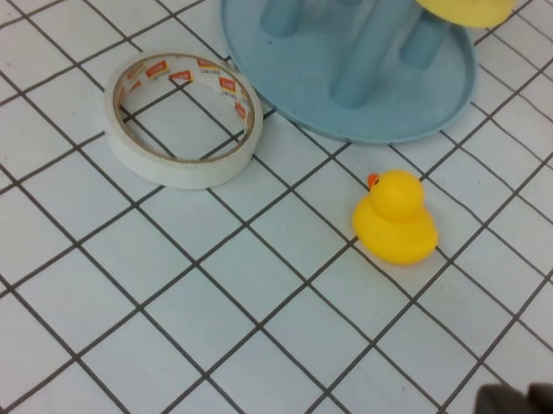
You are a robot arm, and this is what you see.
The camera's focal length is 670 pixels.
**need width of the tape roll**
0.090 m

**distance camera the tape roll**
0.401 m

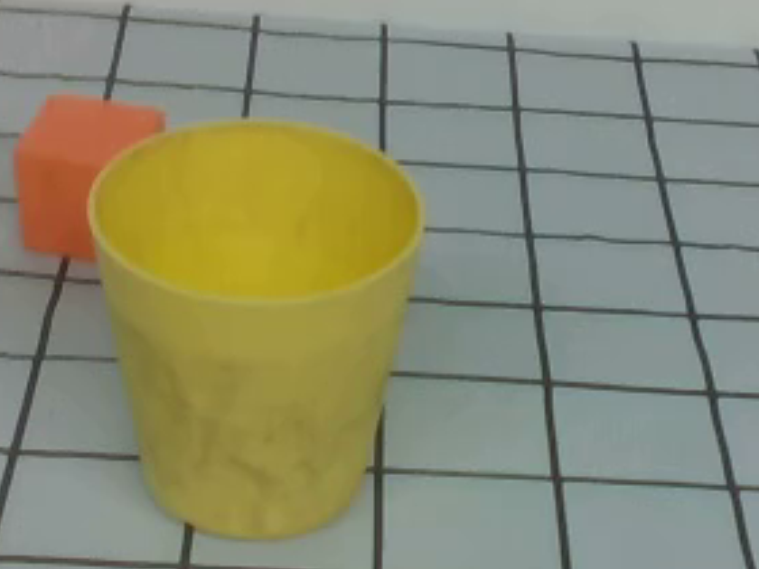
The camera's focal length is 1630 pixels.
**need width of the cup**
0.065 m

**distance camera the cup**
0.351 m

